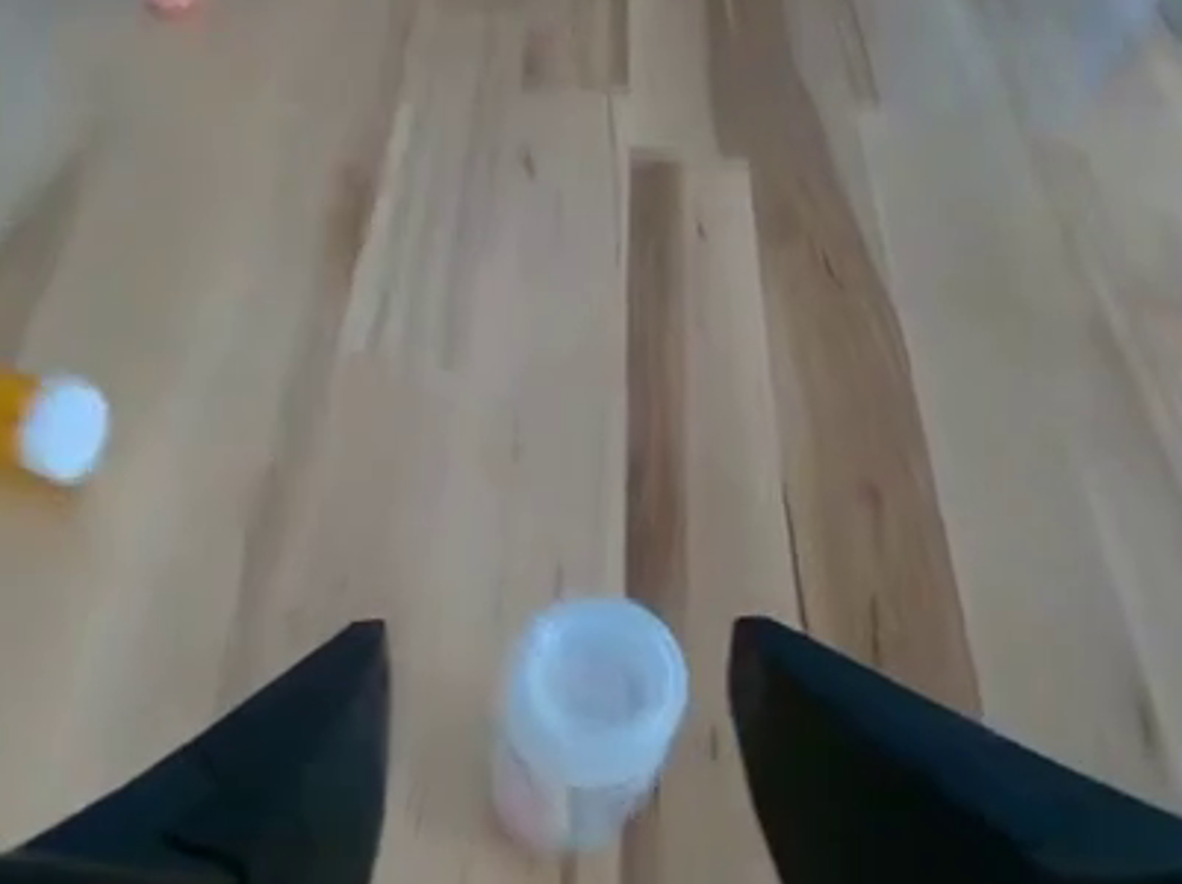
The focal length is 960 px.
- Quick one: depth of the white cap? A rough figure will do. Answer in a sentence.
- That's 16 cm.
- From this photo, how wide is the white cap? A rough figure will do. Answer in a sentence.
- My estimate is 3 cm.
